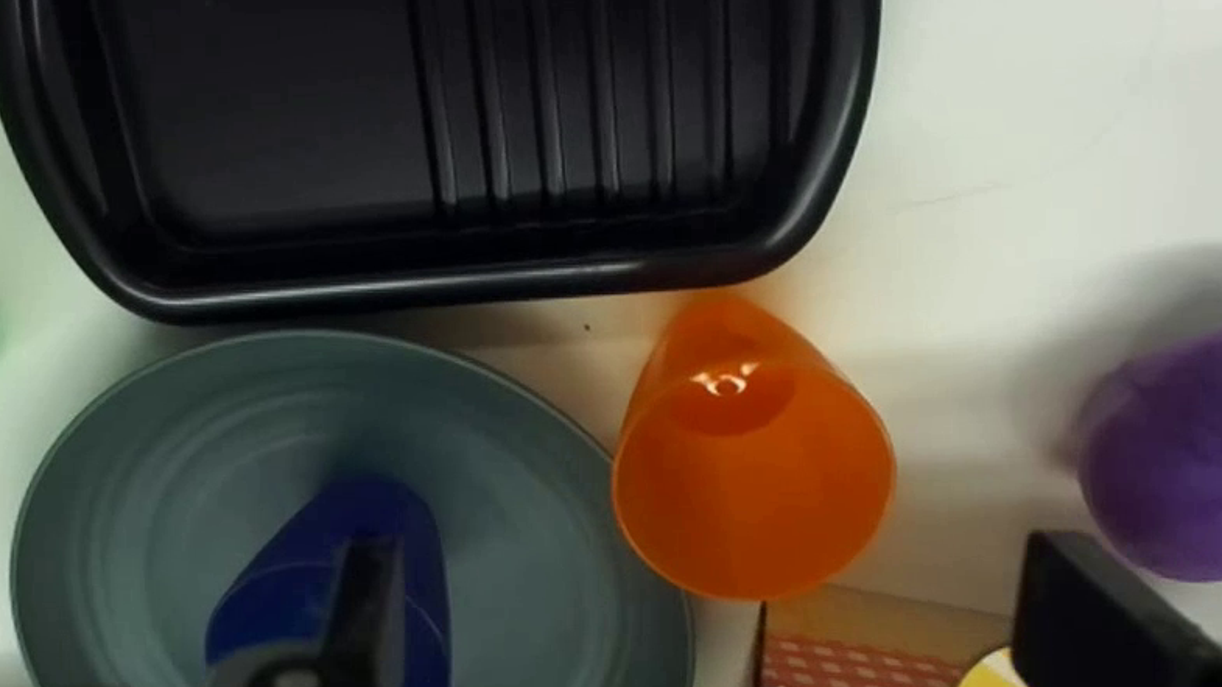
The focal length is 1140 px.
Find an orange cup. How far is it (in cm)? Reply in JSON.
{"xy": [752, 472], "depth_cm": 38.0}
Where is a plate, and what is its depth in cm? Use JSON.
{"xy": [200, 454], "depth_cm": 41.8}
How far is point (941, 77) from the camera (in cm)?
34.3
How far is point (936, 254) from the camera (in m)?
0.368
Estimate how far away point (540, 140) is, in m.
0.363
